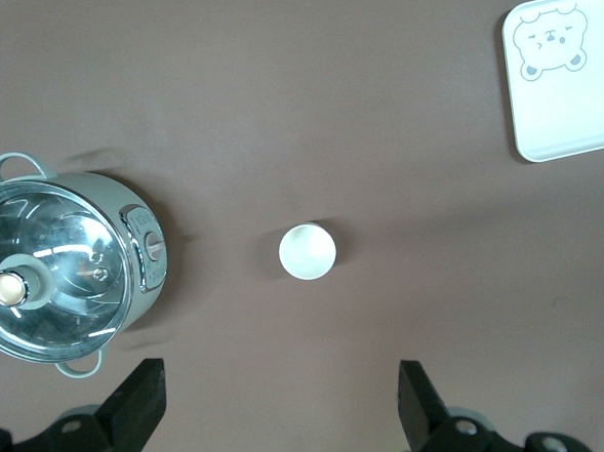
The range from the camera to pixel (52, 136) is 24.0 in.
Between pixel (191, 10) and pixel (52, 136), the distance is 11.2 in.
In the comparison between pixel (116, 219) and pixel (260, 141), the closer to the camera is pixel (116, 219).
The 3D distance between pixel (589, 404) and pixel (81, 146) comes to 36.4 in.
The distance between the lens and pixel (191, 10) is 22.5 in.
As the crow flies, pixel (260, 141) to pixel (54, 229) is 12.2 in.
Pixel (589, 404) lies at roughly 25.7 in from the camera.
